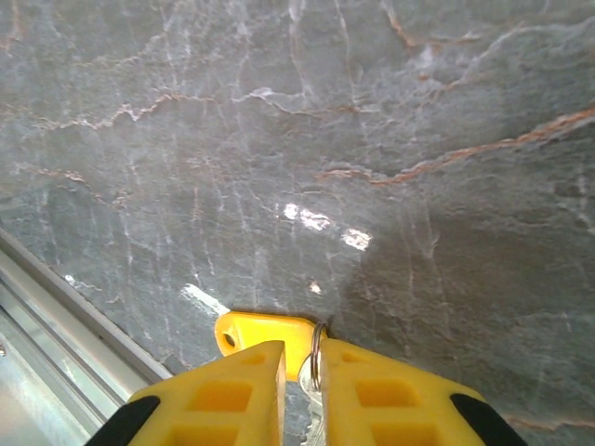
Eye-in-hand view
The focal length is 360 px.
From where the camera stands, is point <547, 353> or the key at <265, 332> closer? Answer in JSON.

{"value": "point <547, 353>"}

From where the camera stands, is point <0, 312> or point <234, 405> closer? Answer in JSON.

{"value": "point <234, 405>"}

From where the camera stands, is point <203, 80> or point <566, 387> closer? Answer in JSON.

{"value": "point <566, 387>"}

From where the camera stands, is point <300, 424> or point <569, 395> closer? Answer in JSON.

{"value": "point <569, 395>"}

